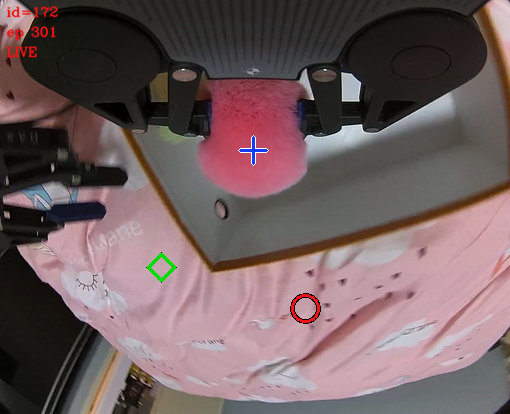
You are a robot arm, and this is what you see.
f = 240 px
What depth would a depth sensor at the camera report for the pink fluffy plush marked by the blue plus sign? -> 110 millimetres.
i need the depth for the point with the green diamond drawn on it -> 272 millimetres.
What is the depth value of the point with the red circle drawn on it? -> 372 millimetres.
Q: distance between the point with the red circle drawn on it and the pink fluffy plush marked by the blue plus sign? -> 345 millimetres.
